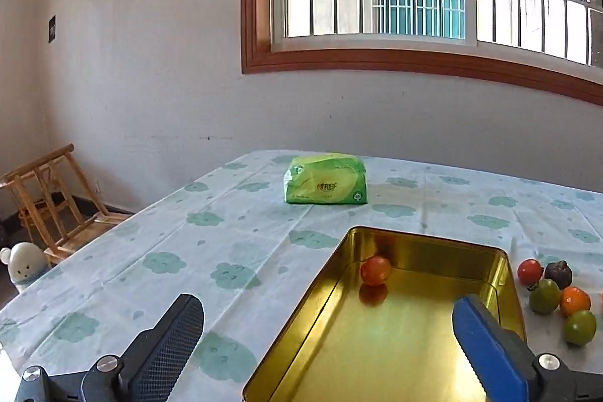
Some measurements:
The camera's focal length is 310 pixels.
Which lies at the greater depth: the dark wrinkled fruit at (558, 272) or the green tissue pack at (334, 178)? The green tissue pack.
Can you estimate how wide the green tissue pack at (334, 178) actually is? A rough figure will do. Approximately 8 cm.
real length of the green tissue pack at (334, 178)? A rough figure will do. Approximately 13 cm.
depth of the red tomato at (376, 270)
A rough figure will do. Approximately 31 cm.
